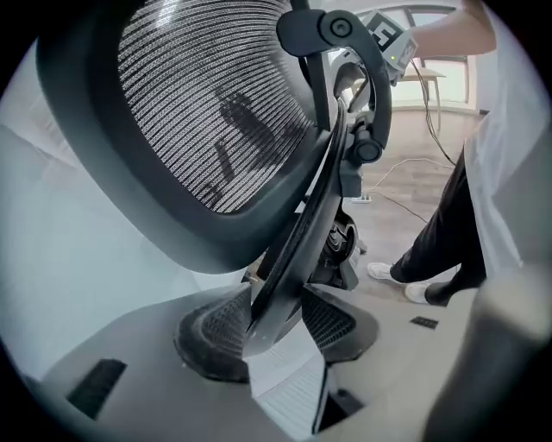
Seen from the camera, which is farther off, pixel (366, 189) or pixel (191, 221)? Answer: Pixel (366, 189)
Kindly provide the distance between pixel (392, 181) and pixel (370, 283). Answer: ~98.7 centimeters
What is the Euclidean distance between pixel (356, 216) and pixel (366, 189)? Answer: ~33.2 centimeters
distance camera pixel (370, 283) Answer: ~76.1 centimeters
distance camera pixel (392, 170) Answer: ~105.0 centimeters
